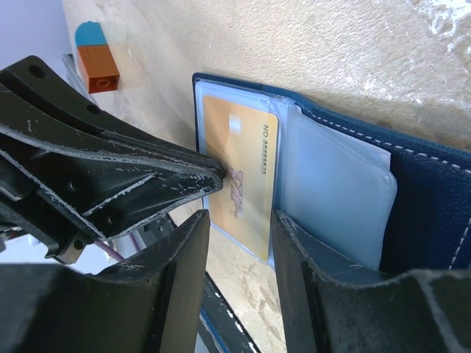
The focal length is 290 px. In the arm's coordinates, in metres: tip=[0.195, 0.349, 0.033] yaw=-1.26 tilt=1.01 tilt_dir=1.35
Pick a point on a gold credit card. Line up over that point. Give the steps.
Gold credit card: at (241, 132)
Where the gripper would land: (257, 208)
Error right in the image ≈ -0.010 m
Error up in the image ≈ 0.040 m
Image right, in the arm's axes = (cos(yaw), sin(yaw)) = (cos(-1.26), sin(-1.26)) = (0.306, -0.952)
Image up, in the arm's axes = (-sin(yaw), cos(yaw)) = (0.952, 0.306)
Move = error right × image right + error up × image up = -0.010 × (0.306, -0.952) + 0.040 × (0.952, 0.306) = (0.035, 0.022) m
New position = tip + move = (0.195, 0.349) + (0.035, 0.022) = (0.230, 0.371) m
Length of the move = √(0.035² + 0.022²) = 0.041 m
Lined up before moving (within 0.02 m)? 0.041 ≥ 0.02, so no
